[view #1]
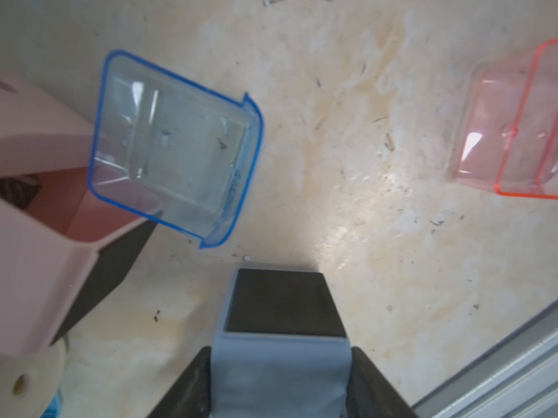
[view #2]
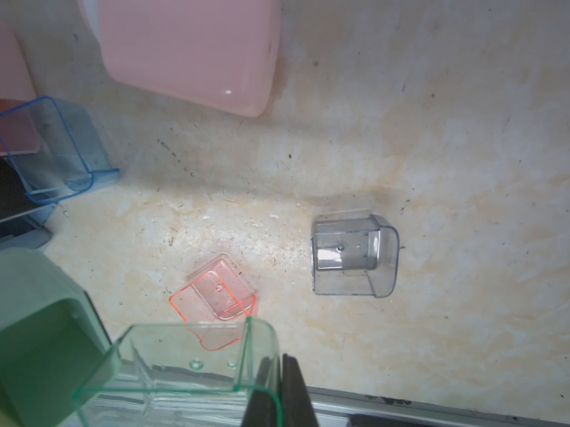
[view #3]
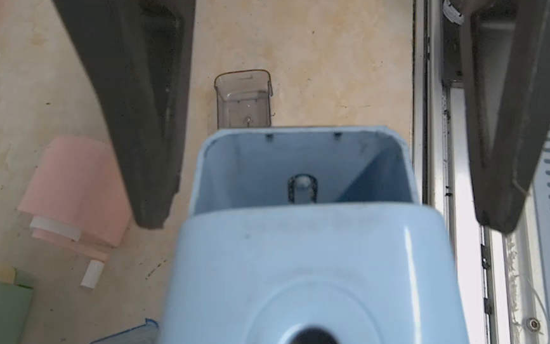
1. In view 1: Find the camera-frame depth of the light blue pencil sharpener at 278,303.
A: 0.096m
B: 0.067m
A
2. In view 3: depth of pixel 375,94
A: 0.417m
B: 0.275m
A
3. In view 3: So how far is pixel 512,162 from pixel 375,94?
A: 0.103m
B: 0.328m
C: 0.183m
B
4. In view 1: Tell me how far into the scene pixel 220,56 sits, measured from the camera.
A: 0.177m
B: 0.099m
B
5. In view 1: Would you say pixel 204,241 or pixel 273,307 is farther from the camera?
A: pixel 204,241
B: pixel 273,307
A
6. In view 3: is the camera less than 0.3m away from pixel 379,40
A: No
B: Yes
A
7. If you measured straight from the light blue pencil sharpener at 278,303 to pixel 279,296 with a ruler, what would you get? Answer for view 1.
0.004m
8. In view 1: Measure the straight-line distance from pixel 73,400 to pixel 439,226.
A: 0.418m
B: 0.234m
B
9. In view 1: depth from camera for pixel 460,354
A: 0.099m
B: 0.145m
B
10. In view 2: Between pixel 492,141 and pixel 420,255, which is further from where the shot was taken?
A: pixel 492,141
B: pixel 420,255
B
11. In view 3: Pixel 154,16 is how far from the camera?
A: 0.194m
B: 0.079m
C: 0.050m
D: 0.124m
D
